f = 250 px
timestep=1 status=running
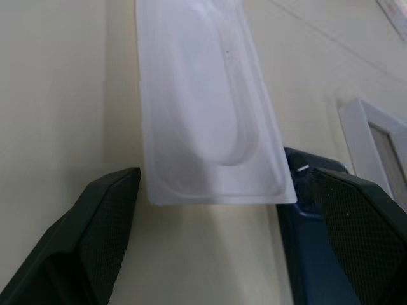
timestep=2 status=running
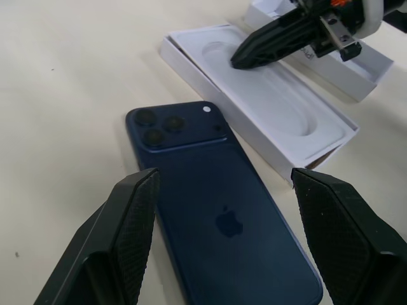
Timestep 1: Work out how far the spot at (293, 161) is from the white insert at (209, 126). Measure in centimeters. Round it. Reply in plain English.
The spot at (293, 161) and the white insert at (209, 126) are 6 cm apart.

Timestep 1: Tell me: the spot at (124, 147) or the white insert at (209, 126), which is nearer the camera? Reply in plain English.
The spot at (124, 147) and the white insert at (209, 126) differ in depth, and the closer of them is the spot at (124, 147).

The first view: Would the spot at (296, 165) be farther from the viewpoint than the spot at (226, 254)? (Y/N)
Y

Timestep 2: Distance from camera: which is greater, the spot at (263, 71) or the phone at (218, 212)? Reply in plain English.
Of the spot at (263, 71) and the phone at (218, 212), the one sitting further away is the spot at (263, 71).

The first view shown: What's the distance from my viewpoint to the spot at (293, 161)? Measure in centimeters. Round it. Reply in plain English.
The distance from the camera to the spot at (293, 161) comes out to 15 cm.

